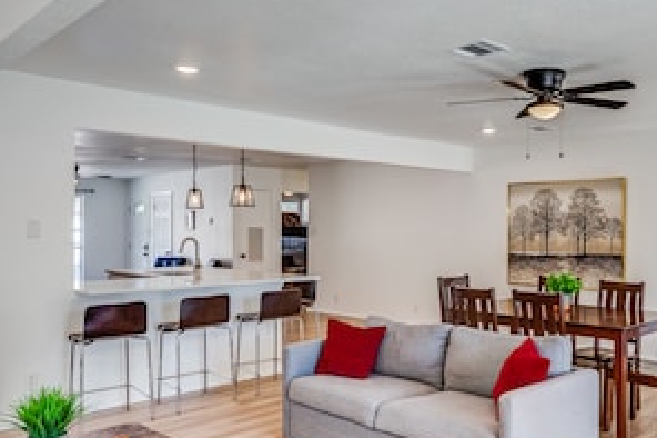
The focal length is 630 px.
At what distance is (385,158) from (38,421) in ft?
17.2

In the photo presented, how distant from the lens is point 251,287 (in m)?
5.94

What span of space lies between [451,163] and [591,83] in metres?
3.49

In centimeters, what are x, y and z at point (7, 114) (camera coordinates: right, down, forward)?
(-208, -70, 477)

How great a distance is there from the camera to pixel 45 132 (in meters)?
4.91

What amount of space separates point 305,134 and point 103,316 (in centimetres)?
249

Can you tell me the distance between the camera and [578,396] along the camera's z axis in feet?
10.2

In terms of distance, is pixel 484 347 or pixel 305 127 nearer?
pixel 484 347

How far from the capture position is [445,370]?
12.2 feet

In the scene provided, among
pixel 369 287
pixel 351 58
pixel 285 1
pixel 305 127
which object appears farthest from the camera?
pixel 369 287

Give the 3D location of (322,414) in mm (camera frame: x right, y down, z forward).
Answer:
(-4, 1155, 3793)

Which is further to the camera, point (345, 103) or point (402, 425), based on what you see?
point (345, 103)

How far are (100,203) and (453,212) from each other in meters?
7.28

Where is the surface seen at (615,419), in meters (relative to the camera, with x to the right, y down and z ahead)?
(1.93, 1.35, 3.93)

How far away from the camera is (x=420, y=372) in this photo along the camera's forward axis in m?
3.83

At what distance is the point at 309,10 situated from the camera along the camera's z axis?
315cm

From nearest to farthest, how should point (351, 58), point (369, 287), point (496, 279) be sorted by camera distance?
1. point (351, 58)
2. point (496, 279)
3. point (369, 287)

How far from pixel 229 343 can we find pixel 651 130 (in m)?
4.66

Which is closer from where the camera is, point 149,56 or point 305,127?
point 149,56

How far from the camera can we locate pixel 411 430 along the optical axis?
3.20m

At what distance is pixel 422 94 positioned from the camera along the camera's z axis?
4910 millimetres

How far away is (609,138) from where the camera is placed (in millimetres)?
6507

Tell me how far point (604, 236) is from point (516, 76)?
3084 millimetres
